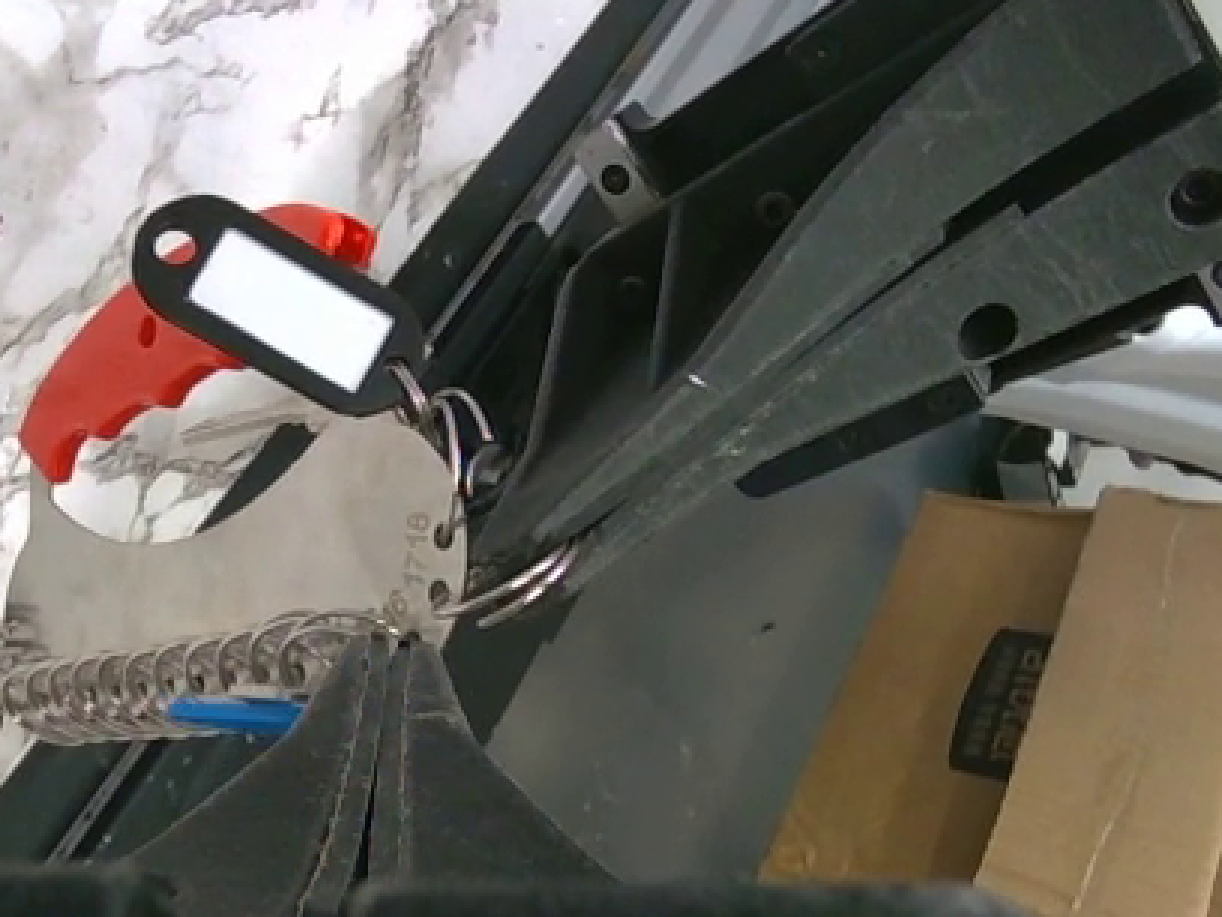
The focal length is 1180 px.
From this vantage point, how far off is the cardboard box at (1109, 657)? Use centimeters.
Roughly 56.2 cm.
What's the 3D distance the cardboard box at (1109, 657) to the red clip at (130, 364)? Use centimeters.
About 51.5 cm apart.
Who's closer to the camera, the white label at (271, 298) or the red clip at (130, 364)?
The white label.
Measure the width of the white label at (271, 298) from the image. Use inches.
That'd be about 0.5 in.
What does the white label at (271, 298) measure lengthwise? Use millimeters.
It measures roughly 30 mm.
